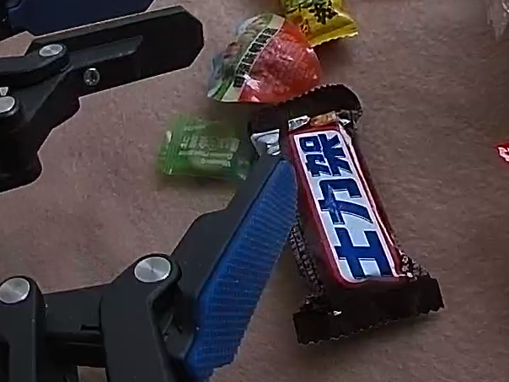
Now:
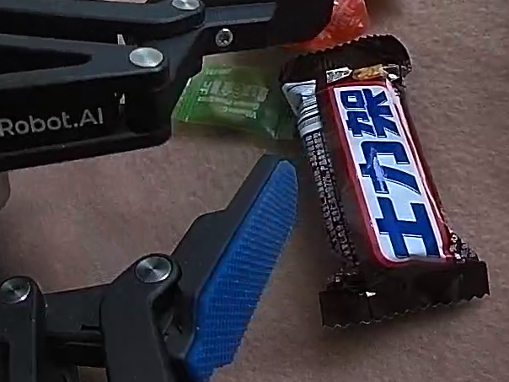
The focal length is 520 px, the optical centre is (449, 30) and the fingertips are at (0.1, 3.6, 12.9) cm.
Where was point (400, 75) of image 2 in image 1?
[352, 119]
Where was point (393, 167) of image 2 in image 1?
[347, 201]
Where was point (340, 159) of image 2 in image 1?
[302, 197]
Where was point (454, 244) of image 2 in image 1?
[406, 265]
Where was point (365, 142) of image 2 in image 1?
[322, 181]
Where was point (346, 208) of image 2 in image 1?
[309, 239]
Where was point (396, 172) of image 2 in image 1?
[350, 205]
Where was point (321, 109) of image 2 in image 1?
[284, 154]
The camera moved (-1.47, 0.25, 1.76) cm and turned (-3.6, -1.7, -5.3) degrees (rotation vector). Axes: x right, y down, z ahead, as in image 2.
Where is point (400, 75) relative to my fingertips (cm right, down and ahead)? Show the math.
In image 1: (352, 119)
Lens distortion: small
Without the rotation = (352, 119) rotated by (3.6, 1.7, 5.3) degrees = (362, 77)
Disparity in x = 362 - 400 = -38 px
Pixels from centre = 362 - 449 = -87 px
Depth = (focal length × move right - pixels from centre × move ahead) / disparity = (520 × (-1.47) - (-87) × 1.76) / (-38) = (-764.4 - (-153.12)) / (-38) = -611.28 / (-38) = 16.1 cm
Right of the camera = (x - centre x) × depth / focal length = (400 - 449) × 16.1 / 520 = -1.5 cm
Down from the camera = (y - centre y) × depth / focal length = (75 - 30) × 16.1 / 520 = 1.4 cm
Offset = (right, down, depth) - fingertips = (-1.5, 1.4, 16.1) - (0.1, 3.6, 12.9) = (-1.6, -2.2, 3.2) cm
Between the fingers? no
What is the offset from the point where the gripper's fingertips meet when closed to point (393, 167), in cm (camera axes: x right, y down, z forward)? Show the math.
In image 1: (347, 201)
Lens distortion: too large to triangulate
Depth by eye ≈ 12.7 cm
Right of the camera ≈ -1.4 cm
Down from the camera ≈ 3.5 cm
Offset = (right, down, depth) - fingertips = (-1.4, 3.5, 12.7) - (0.1, 3.6, 12.9) = (-1.5, -0.1, -0.2) cm
Between the fingers? yes
